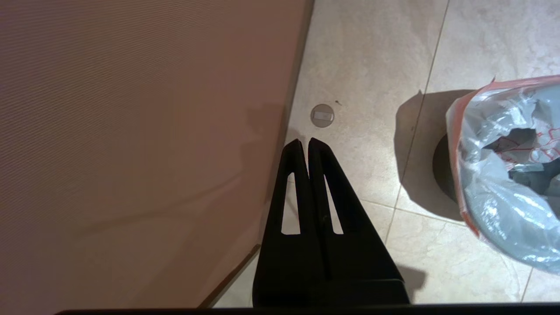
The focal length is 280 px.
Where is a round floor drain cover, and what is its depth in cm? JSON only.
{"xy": [321, 113], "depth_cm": 71.6}
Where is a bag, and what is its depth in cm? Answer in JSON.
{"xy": [502, 118], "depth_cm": 40.1}
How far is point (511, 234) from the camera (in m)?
0.395
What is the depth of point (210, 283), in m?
0.480
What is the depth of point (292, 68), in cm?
67.1
